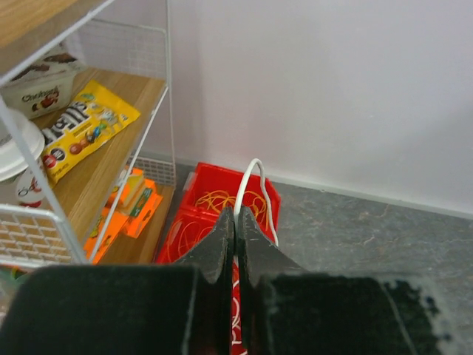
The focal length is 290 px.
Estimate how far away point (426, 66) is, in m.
0.49
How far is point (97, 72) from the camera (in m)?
0.41
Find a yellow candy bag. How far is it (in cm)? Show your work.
Pixel: (85, 129)
Opposite edges: (66, 110), (97, 149)
Size in the image = sqrt((97 - 66)**2 + (149 - 110)**2) = 50 px
Real size ~ 4.8 cm
Depth = focal length * real size / size in the image = 290 * 4.8 / 50 = 27.8 cm
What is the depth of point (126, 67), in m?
0.55
